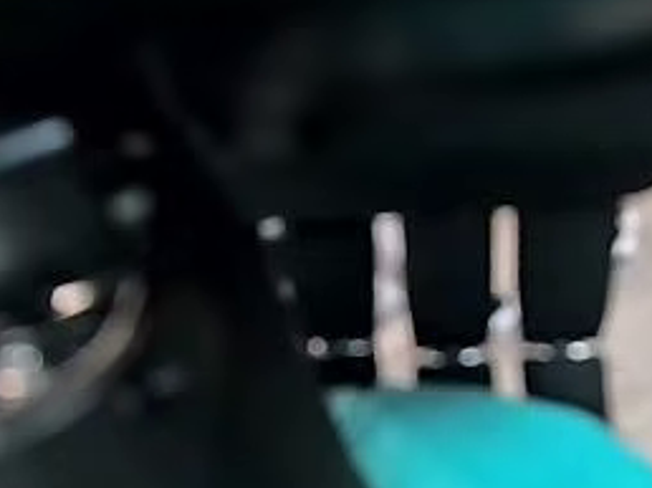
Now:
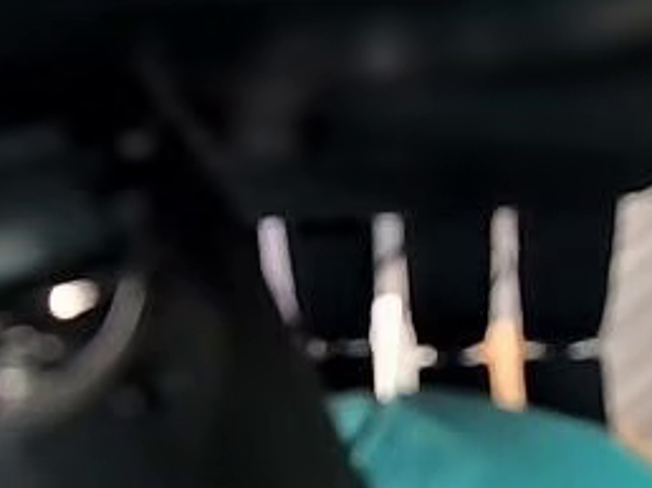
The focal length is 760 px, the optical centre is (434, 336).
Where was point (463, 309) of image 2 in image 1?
moved
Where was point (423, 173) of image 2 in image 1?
on the gripper
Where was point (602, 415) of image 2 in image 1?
on the gripper
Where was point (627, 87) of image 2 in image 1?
on the gripper
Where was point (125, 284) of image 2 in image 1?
on the gripper
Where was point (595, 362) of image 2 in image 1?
on the gripper
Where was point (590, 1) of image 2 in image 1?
on the gripper
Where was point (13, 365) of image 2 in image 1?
on the gripper
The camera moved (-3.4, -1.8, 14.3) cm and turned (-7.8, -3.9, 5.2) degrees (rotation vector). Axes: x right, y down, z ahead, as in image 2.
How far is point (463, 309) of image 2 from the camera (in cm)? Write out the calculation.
Same point in image 1: it moved, so can't triangulate
Estimated depth ≈ 13.0 cm
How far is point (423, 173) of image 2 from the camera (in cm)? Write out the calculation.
Same point in image 1: it moves with the camera, so can't triangulate
Estimated depth ≈ 7.7 cm
